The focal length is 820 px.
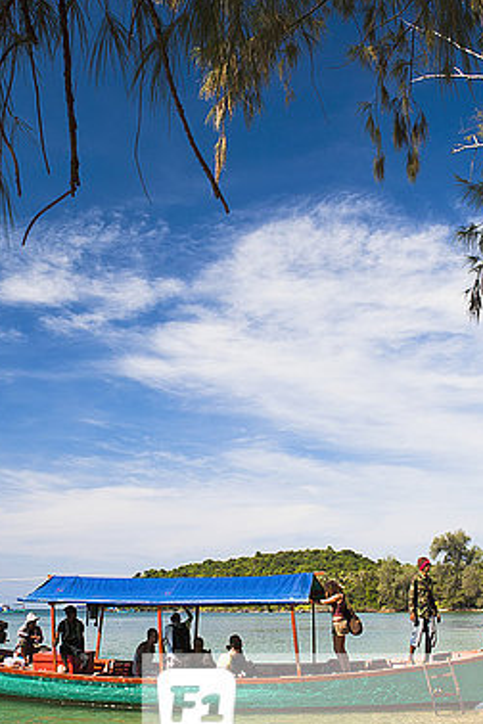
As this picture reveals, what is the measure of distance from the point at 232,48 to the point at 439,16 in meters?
1.08

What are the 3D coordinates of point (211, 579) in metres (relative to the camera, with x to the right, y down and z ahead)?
(-0.55, 3.94, 15.11)

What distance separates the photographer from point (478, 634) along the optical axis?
1726 inches

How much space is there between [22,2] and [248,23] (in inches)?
53.9

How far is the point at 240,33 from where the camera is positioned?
12.7 feet

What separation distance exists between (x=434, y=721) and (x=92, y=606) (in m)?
6.26

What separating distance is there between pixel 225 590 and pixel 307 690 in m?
2.18

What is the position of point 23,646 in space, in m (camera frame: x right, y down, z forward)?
(-4.32, 5.63, 16.46)

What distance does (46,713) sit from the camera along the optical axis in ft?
47.1

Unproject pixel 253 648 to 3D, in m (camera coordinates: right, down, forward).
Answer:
(0.58, 14.00, 40.99)

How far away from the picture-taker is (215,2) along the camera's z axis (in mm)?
3503

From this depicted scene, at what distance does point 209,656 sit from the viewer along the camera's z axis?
1489 cm

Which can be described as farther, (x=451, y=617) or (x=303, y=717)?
(x=451, y=617)

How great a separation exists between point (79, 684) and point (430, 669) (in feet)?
19.0

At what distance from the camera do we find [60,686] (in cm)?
1435

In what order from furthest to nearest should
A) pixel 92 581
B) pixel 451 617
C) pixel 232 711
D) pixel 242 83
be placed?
pixel 451 617
pixel 92 581
pixel 232 711
pixel 242 83

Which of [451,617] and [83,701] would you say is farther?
[451,617]

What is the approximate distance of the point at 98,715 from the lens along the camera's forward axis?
13.8 metres

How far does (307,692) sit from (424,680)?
6.03 feet

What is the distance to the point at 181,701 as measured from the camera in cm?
1325

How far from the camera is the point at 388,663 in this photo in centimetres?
1371

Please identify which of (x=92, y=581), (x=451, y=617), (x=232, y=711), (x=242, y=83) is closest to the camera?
(x=242, y=83)

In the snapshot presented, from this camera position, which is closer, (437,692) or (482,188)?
(482,188)
